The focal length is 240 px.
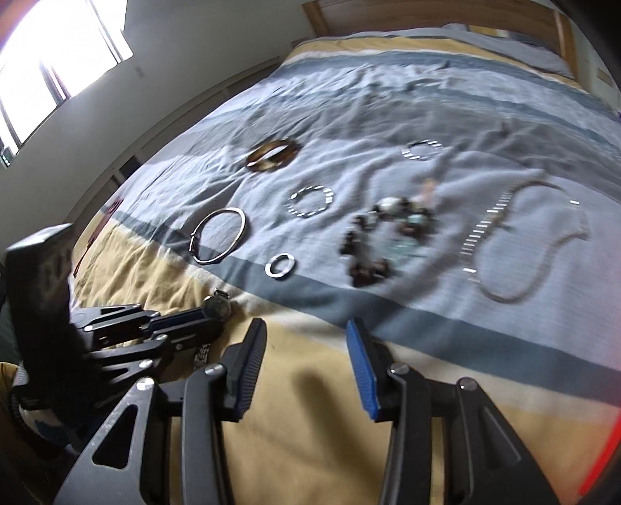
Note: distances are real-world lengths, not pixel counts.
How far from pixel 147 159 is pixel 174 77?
56.4 cm

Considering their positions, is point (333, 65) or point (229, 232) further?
point (333, 65)

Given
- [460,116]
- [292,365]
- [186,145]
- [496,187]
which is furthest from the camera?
[186,145]

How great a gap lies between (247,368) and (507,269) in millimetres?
155

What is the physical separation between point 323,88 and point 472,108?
0.352 metres

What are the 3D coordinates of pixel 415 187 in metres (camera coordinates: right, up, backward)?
(0.088, 0.060, -0.173)

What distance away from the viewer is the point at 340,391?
10.6cm

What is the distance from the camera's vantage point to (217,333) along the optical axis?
0.155 m

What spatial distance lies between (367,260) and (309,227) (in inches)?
2.27

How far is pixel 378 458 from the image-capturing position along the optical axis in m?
0.080

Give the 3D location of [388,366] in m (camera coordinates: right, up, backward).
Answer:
(0.030, -0.038, -0.077)

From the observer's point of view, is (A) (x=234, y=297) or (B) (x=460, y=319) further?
(A) (x=234, y=297)

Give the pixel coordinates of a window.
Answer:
(51, 58)

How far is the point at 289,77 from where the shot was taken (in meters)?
0.752

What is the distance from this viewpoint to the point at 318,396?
108mm

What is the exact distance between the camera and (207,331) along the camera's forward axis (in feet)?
0.500

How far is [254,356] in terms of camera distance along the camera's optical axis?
8.8 cm

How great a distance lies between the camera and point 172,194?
0.332m
